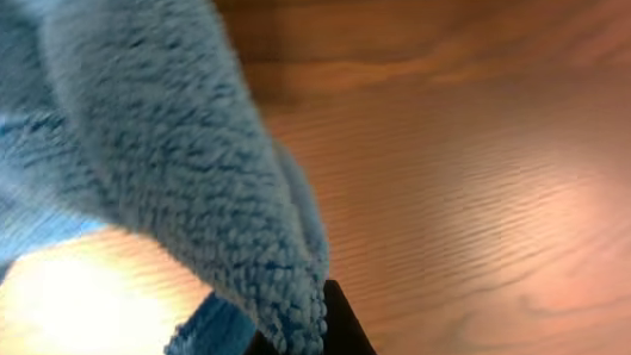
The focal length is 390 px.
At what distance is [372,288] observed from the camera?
0.260 m

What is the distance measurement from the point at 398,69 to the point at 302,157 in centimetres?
7.6

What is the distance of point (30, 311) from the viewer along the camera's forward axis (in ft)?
0.615

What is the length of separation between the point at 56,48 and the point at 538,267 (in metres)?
0.350

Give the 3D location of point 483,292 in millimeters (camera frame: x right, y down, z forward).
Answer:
(129, 88, 300)

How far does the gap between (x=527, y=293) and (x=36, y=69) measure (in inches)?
14.11

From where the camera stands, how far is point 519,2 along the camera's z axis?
0.791ft

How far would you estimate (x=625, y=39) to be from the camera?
282 mm

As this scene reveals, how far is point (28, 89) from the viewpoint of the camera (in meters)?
0.151

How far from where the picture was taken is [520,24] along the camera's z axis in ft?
0.805

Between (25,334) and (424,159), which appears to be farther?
(424,159)

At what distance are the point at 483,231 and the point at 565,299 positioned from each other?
0.425 ft

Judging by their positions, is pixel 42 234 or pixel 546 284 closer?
pixel 42 234

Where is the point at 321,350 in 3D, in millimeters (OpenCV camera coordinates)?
(1, 29, 65)

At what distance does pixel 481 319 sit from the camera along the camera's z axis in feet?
1.007

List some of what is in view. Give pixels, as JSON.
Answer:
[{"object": "cloth", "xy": [131, 145]}]

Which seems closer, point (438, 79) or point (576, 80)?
point (438, 79)

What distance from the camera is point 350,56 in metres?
0.211
